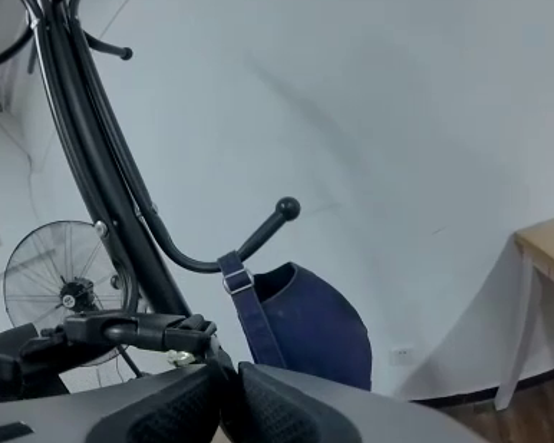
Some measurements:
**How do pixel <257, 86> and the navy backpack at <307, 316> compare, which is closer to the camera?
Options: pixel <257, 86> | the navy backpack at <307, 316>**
the navy backpack at <307, 316>

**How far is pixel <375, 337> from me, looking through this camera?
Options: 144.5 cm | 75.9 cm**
75.9 cm

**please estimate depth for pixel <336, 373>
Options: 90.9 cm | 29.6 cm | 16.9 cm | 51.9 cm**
16.9 cm

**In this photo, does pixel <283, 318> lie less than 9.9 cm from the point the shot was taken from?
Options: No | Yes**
No

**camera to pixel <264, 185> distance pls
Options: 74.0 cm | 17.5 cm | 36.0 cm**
74.0 cm

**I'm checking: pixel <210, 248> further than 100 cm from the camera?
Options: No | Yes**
No

